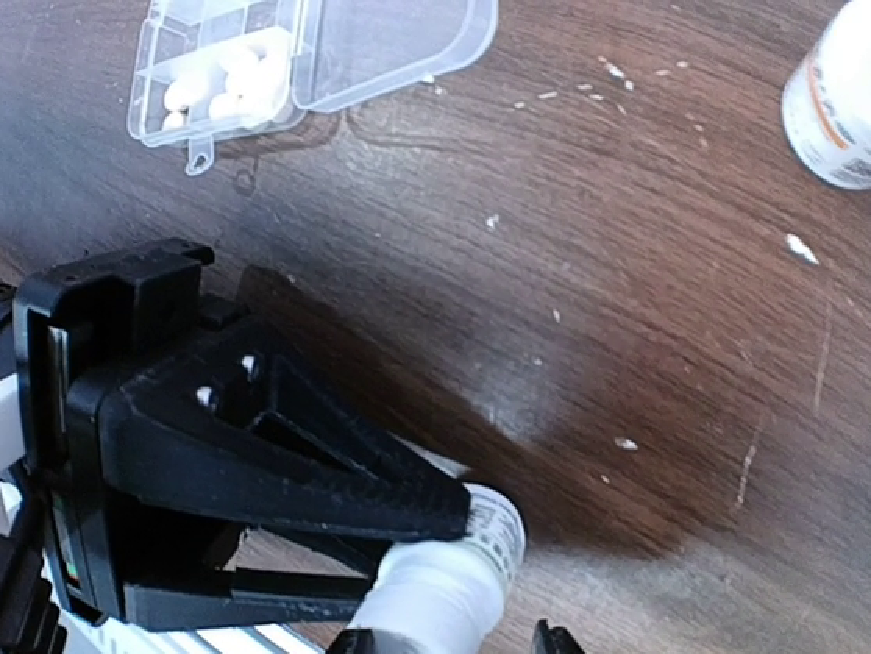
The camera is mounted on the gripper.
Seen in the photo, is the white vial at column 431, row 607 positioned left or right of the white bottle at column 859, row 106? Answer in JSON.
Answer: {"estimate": "left"}
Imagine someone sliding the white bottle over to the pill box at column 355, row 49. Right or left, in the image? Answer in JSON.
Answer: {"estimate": "left"}
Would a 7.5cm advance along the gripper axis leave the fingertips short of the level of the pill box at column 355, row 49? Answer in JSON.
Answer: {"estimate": true}
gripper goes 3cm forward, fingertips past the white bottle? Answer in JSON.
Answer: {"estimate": true}
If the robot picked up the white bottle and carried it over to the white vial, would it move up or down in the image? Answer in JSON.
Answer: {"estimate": "down"}
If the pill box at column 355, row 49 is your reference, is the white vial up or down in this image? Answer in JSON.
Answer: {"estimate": "down"}
